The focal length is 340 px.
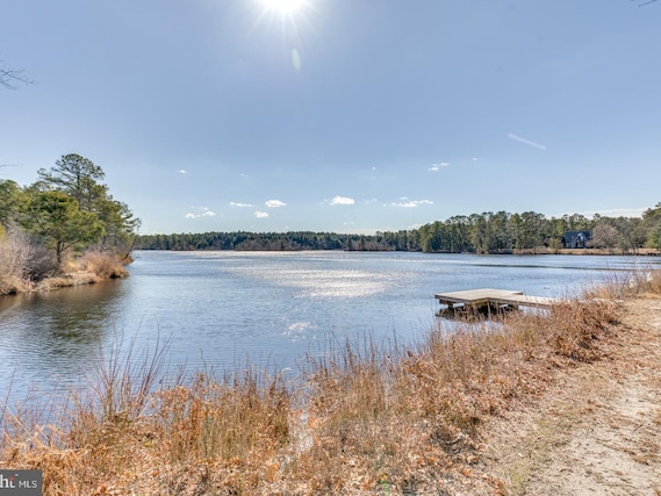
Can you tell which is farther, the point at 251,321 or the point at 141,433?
the point at 251,321

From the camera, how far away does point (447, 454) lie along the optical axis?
3.30 m

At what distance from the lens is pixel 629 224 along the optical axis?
72708mm

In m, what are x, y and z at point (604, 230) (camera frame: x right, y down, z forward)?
(58.78, -3.67, 71.45)

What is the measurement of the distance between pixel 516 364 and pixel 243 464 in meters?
4.48

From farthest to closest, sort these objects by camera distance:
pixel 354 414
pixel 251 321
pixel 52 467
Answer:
1. pixel 251 321
2. pixel 354 414
3. pixel 52 467

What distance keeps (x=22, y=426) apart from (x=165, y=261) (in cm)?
5998

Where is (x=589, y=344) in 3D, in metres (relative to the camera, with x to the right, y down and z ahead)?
(4.98, 1.86, 6.40)

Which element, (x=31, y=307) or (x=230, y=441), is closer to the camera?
(x=230, y=441)

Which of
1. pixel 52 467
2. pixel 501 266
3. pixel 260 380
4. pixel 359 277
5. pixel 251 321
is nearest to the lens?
pixel 52 467

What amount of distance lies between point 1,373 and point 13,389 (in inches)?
50.3

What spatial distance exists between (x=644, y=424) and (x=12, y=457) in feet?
20.1

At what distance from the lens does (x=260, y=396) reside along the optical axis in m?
4.68

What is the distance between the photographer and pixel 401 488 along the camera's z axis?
9.25ft

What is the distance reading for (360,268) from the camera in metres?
41.9

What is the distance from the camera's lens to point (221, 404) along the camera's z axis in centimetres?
417

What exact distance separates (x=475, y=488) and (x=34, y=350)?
1104cm

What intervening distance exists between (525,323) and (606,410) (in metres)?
3.96

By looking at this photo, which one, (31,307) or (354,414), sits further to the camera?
(31,307)

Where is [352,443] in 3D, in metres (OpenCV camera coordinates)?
(0.24, 2.08, 3.58)

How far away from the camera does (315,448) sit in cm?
337

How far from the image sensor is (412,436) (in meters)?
3.50

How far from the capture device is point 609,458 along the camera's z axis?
10.1ft
